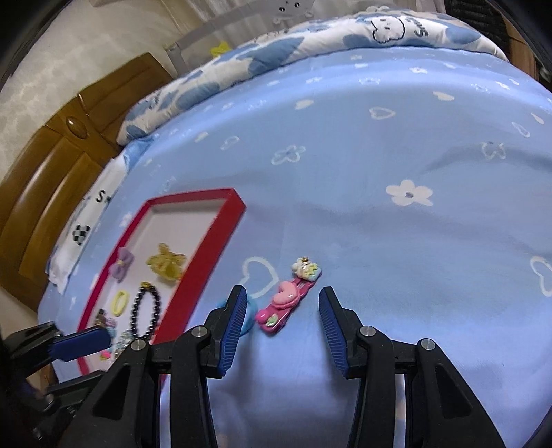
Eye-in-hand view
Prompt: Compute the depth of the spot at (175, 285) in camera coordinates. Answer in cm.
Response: 19.4 cm

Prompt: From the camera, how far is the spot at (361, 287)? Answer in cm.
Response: 12.8 cm

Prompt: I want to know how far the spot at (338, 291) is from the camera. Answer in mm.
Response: 133 mm

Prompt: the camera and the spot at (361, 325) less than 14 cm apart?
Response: yes

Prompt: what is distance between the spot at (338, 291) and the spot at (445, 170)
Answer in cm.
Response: 14.9 cm

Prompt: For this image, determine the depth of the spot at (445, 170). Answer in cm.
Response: 14.5 cm

